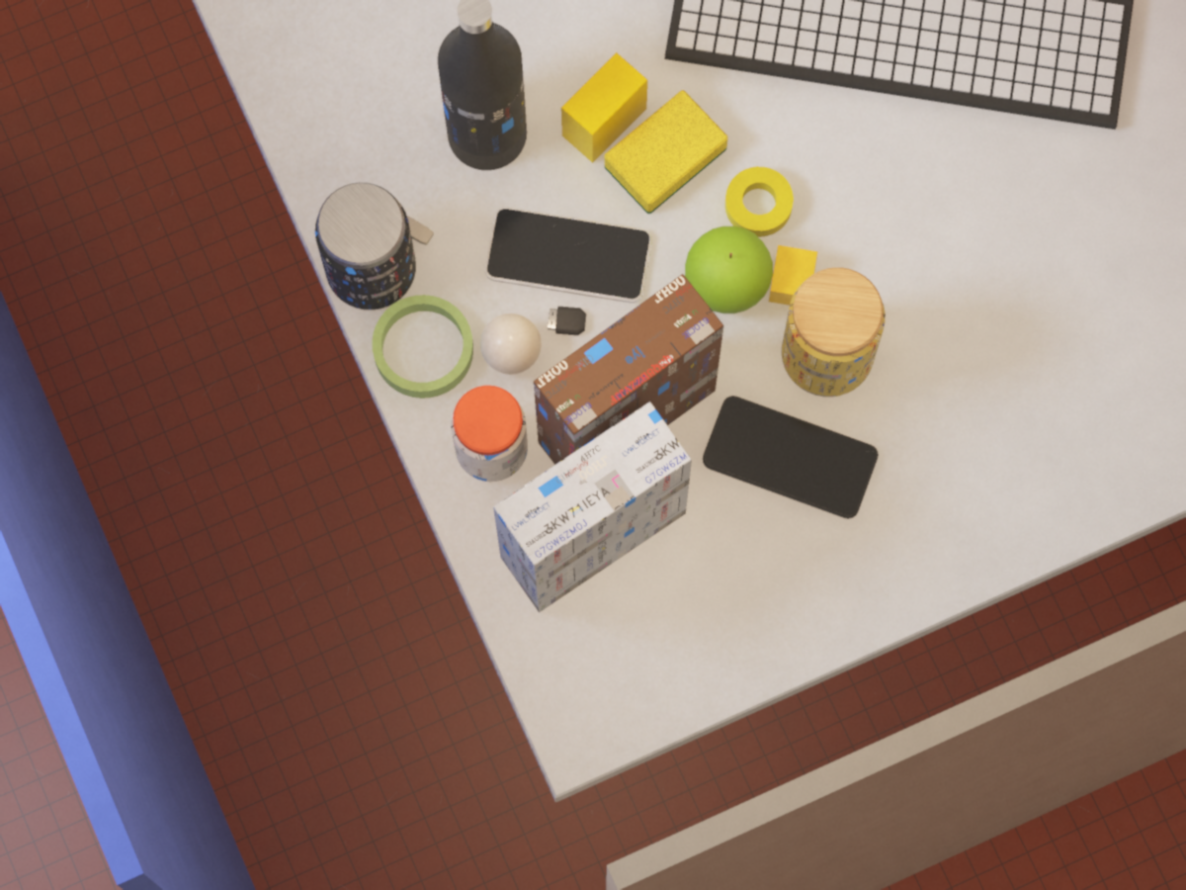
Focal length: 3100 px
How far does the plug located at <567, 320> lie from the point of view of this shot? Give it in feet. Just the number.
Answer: 9.5
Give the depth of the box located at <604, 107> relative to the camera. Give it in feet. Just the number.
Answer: 9.4
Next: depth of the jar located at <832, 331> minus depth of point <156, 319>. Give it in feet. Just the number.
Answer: -2.7
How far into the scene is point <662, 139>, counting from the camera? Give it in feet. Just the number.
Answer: 9.6
